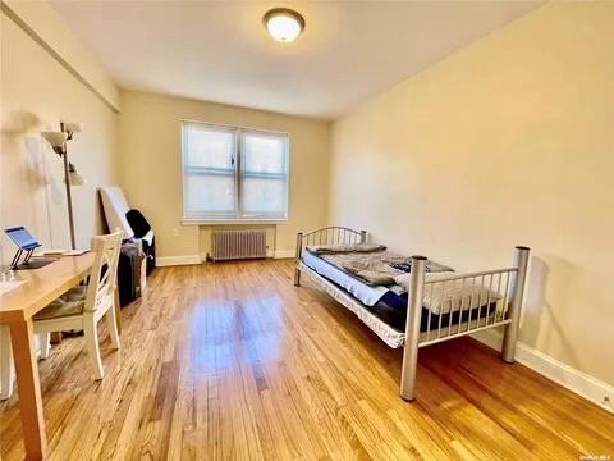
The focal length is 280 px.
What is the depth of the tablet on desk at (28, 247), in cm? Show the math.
Opposite edges: (22, 225), (30, 268)
True span ≈ 26.6 cm
Span in the image = √((30 - 22)² + (268 - 225)²) = 44 px
Distance = focal length · true span / span in the image = 280 · 26.6 / 44 = 169.3 cm
